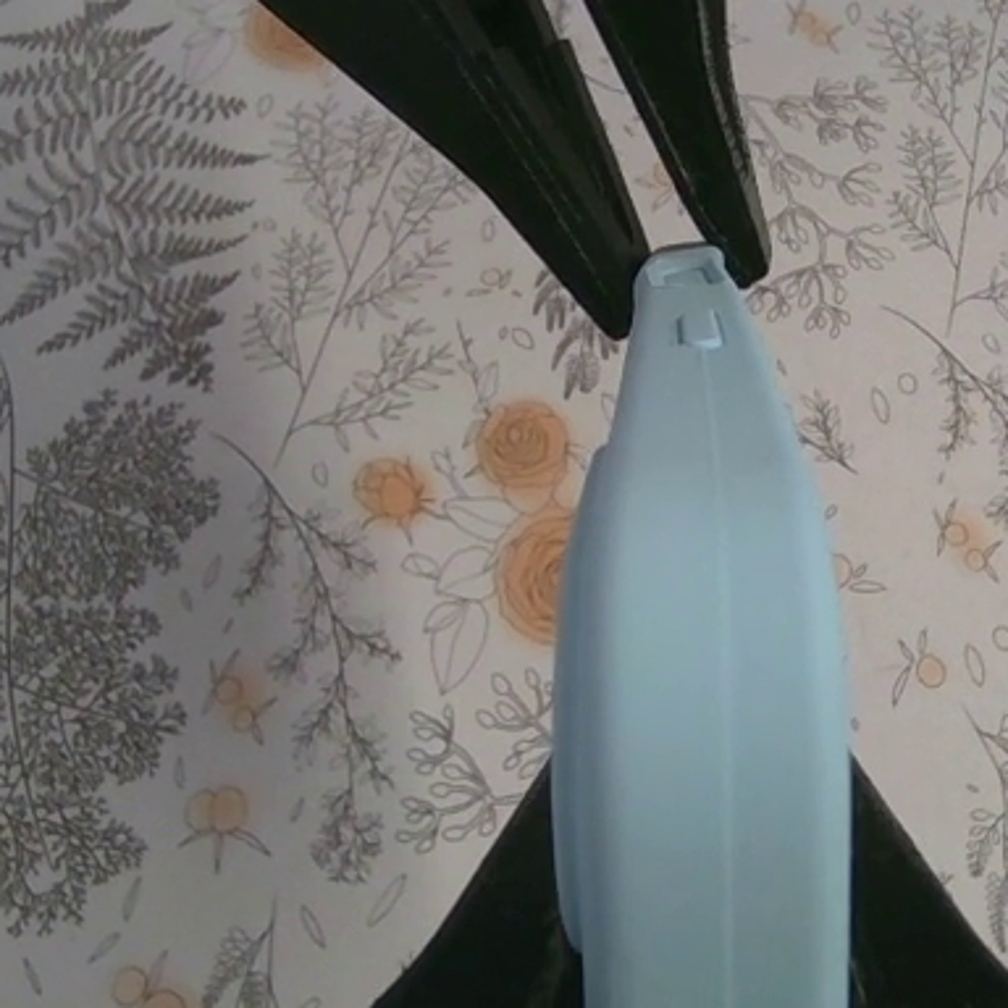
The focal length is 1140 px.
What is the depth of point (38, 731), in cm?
29.5
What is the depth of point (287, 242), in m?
0.355
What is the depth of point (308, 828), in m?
0.288
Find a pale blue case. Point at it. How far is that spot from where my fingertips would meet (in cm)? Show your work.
Where the fingertips would meet: pixel (698, 794), depth ≈ 9.5 cm
Pale blue case: pixel (699, 767), depth ≈ 6.3 cm
Ahead = object depth − fingertip depth = 6.3 − 9.5 = -3.2 cm
Right of the fingertips ≈ -0.1 cm
Down from the fingertips ≈ -1.3 cm
Distance = √(ahead² + right² + down²) = √((-3.2)² + (-0.1)² + (-1.3)²) = 3.5 cm
